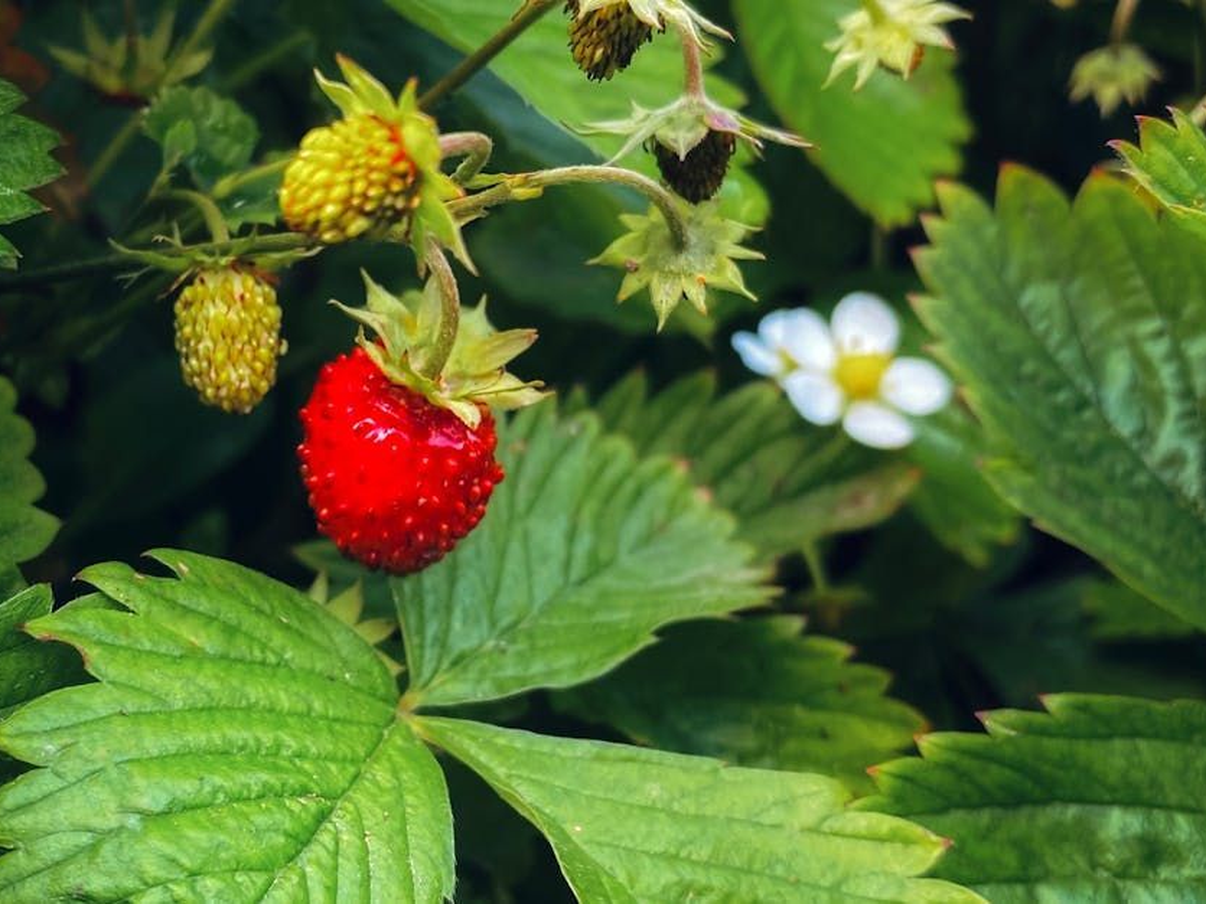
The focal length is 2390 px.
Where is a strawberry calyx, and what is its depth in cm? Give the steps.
Pixel: (455, 351)
Opposite edges: (335, 302), (538, 401)
Size in the image = sqrt((538 - 335)^2 + (401 - 302)^2) = 226 px
Physical size ≈ 1.3 cm
Distance = focal length * physical size / size in the image = 2390 * 1.3 / 226 = 13.7 cm
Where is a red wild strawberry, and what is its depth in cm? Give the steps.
Pixel: (408, 431)
Opposite edges: (364, 563), (437, 286)
Size in the image = sqrt((437 - 364)^2 + (563 - 286)^2) = 286 px
Physical size ≈ 1.6 cm
Distance = focal length * physical size / size in the image = 2390 * 1.6 / 286 = 13.4 cm
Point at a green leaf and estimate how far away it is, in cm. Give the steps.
Pixel: (693, 826)
Opposite edges: (417, 728), (974, 898)
Size in the image = sqrt((974 - 417)^2 + (898 - 728)^2) = 582 px
Physical size ≈ 3.3 cm
Distance = focal length * physical size / size in the image = 2390 * 3.3 / 582 = 13.6 cm
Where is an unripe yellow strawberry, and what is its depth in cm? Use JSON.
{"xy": [227, 336], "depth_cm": 13.5}
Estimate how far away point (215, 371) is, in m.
0.14
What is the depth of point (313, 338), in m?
0.19
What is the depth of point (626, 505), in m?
0.16
